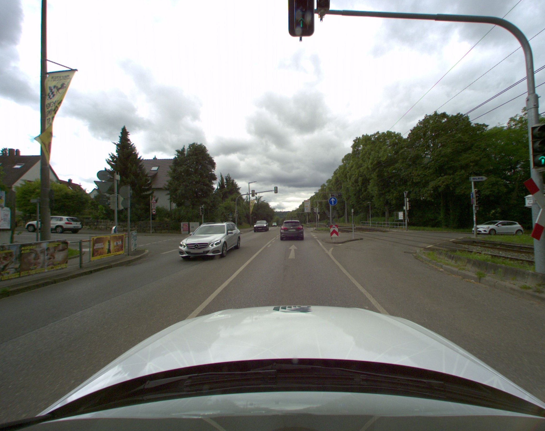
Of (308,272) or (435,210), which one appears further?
(435,210)

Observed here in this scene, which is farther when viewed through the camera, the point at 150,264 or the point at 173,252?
the point at 173,252

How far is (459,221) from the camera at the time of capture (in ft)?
103

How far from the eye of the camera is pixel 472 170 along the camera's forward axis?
23275mm

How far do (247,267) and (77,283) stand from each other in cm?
465

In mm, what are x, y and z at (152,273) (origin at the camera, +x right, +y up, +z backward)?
(-3766, -1812, -7599)

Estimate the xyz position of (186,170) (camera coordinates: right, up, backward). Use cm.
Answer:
(-1100, 578, -3093)

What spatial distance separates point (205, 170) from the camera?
31.7 metres

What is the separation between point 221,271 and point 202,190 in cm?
2547

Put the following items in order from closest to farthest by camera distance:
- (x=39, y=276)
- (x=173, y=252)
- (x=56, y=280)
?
(x=56, y=280) < (x=39, y=276) < (x=173, y=252)

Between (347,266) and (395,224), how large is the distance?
26.5 m

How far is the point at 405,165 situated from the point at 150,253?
92.4 ft

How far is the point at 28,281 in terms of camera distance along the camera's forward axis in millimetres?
6790

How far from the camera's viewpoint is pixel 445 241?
44.8 ft

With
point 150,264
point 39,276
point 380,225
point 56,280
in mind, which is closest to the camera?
point 56,280

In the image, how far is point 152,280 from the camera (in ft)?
21.9

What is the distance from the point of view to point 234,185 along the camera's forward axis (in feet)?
183

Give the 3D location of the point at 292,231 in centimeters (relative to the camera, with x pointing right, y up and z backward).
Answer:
(150, -111, -1633)

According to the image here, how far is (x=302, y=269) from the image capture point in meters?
7.04

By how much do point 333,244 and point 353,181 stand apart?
101 feet

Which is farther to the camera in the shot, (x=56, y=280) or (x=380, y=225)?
(x=380, y=225)

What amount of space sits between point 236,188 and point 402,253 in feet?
181

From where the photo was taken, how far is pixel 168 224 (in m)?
29.4
